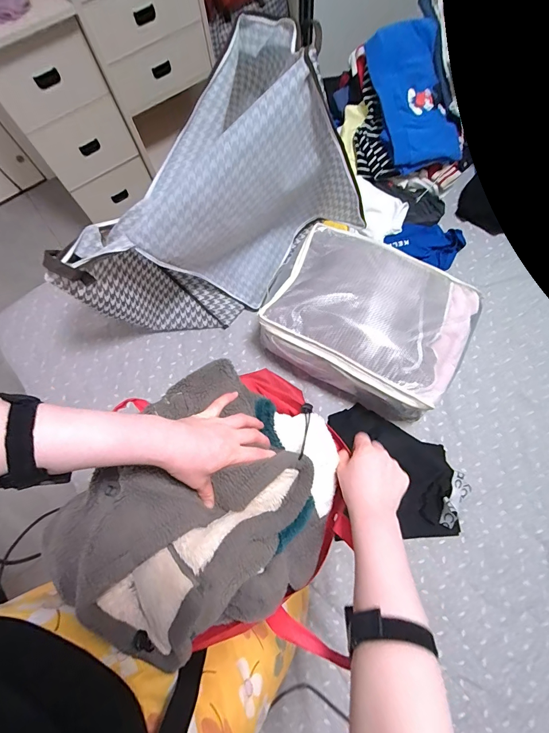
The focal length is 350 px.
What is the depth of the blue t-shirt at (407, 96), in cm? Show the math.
Edge pixels: (396, 22), (424, 166)
Physical size: about 39.7 cm
Size in the image = sqrt((424 - 396)^2 + (166 - 22)^2) = 147 px
Depth = focal length * physical size / size in the image = 350 * 39.7 / 147 = 94.5 cm
